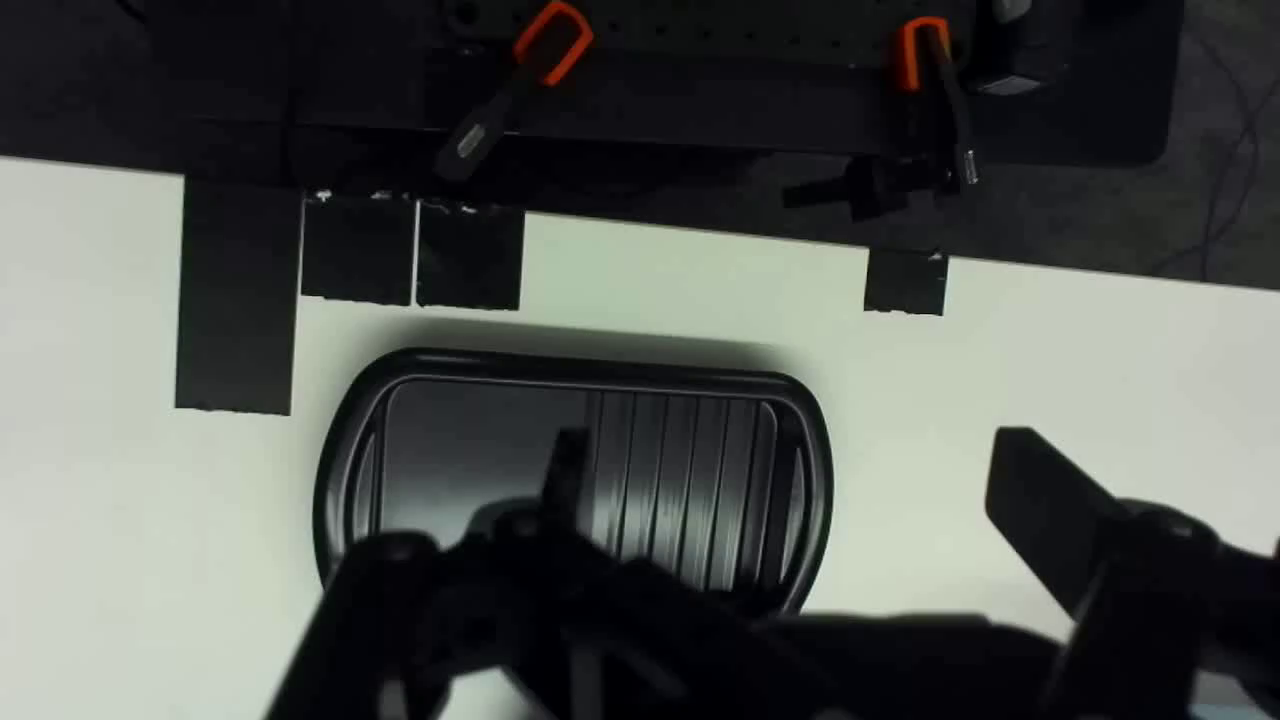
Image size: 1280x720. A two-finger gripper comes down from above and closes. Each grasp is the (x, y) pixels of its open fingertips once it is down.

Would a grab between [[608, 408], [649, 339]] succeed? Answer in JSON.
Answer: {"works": true}

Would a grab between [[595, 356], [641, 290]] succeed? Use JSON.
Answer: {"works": false, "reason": "finger_hits_object"}

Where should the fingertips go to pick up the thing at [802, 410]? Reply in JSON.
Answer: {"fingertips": [[593, 409], [612, 334]]}

